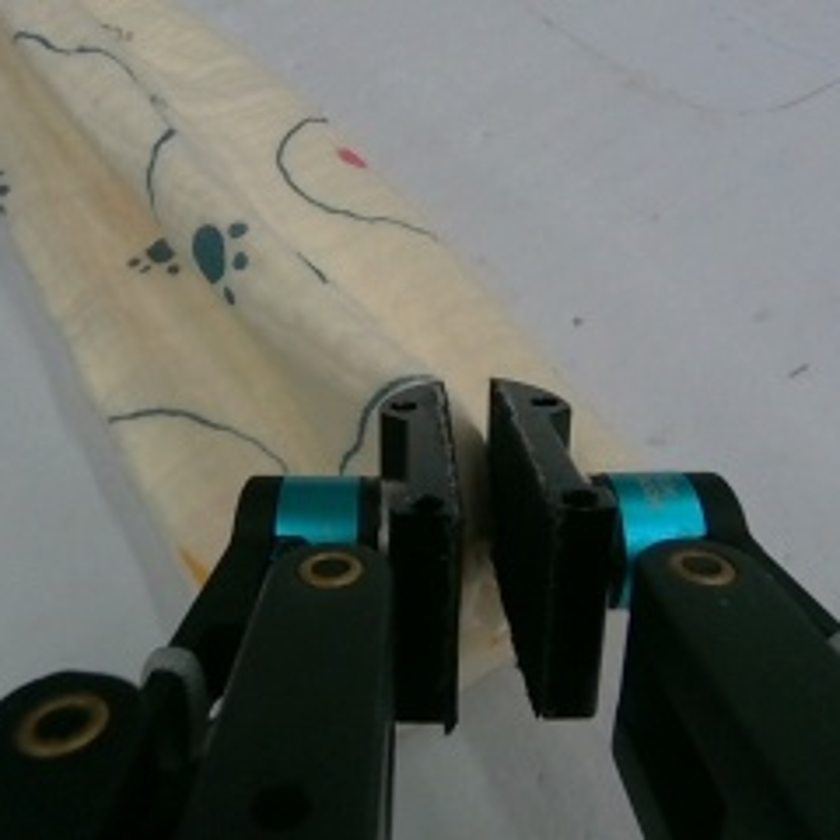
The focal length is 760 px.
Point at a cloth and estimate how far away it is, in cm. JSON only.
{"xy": [260, 295], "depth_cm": 14.6}
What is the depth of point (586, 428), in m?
0.15
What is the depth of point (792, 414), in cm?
14.5
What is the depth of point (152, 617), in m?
0.14
